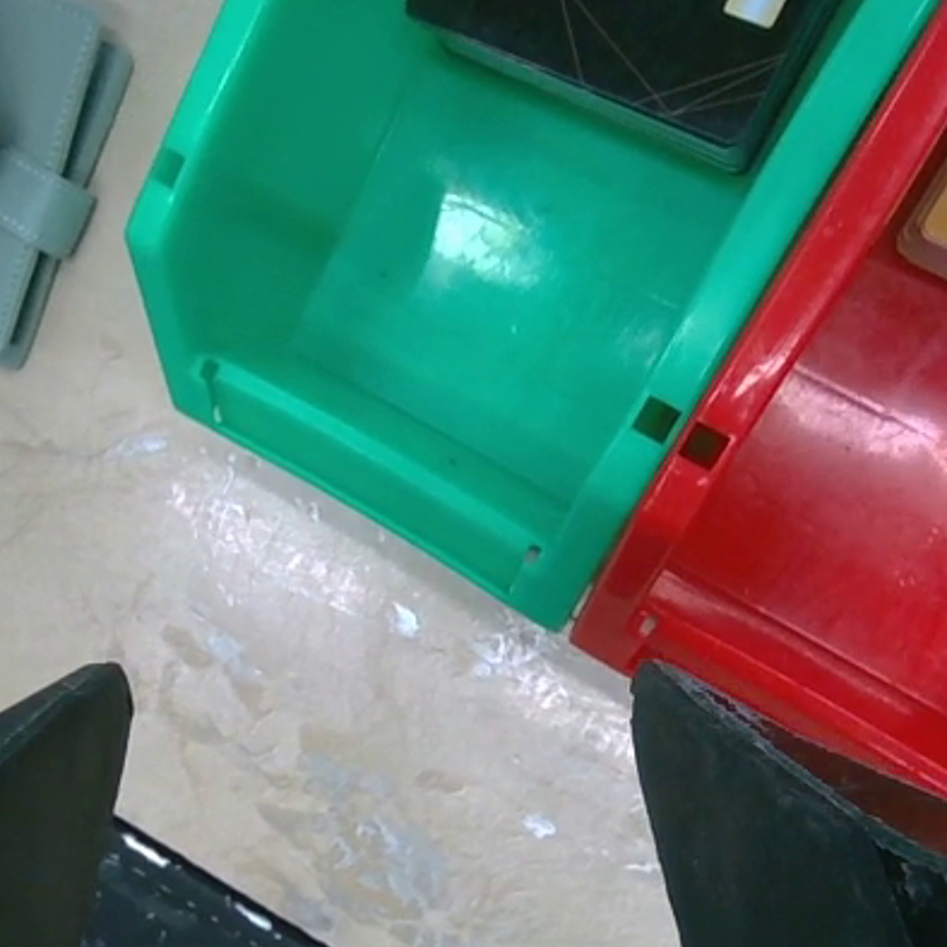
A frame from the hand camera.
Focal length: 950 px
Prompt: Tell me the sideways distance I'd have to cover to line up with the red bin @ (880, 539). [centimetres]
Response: Something like 12.3 cm right.

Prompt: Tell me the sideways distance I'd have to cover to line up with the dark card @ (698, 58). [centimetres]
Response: Something like 6.9 cm right.

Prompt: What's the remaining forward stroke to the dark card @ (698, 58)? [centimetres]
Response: Something like 13.4 cm.

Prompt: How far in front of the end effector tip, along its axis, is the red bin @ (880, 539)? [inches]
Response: Roughly 2.8 in ahead of the tips.

